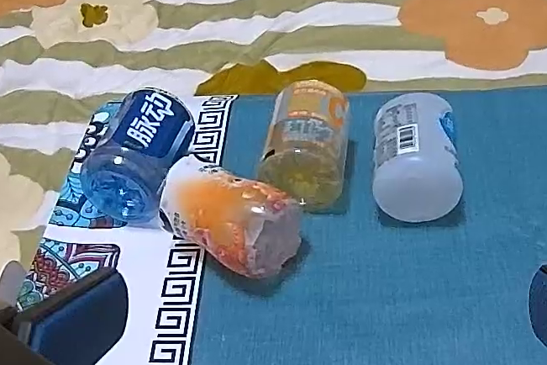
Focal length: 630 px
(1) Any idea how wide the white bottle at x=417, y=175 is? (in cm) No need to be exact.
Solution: The white bottle at x=417, y=175: about 5cm.
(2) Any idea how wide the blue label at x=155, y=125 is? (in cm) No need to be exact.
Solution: The blue label at x=155, y=125: about 6cm.
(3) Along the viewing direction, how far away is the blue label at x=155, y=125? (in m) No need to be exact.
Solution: 0.44m, roughly.
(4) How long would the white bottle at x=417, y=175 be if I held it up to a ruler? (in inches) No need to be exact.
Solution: I make the white bottle at x=417, y=175 about 4in.
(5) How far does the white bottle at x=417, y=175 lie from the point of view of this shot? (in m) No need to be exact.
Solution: Around 0.40m.
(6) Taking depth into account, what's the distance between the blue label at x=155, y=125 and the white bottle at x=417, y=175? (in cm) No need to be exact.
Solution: My estimate is 19cm.
